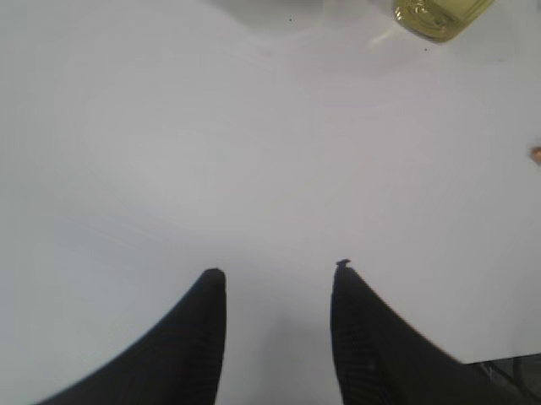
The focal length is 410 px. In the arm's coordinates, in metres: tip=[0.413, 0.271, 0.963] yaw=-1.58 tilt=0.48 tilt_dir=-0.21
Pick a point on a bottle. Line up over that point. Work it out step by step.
Bottle: at (438, 20)
Spot straight below the gripper: (247, 257)
Error right in the picture ≈ 0.148 m
Error up in the picture ≈ 0.189 m
Picture right, in the arm's axes = (cos(yaw), sin(yaw)) = (cos(-1.58), sin(-1.58)) = (-0.009, -1.000)
Picture up, in the arm's axes = (-sin(yaw), cos(yaw)) = (1.000, -0.009)
Move = error right × picture right + error up × picture up = 0.148 × (-0.009, -1.000) + 0.189 × (1.000, -0.009) = (0.188, -0.150) m
Goal = tip + move = (0.413, 0.271) + (0.188, -0.150) = (0.601, 0.121) m
Length of the move = √(0.188² + (-0.150)²) = 0.241 m
Lined up before moving (within 0.02 m)? 0.241 ≥ 0.02, so no
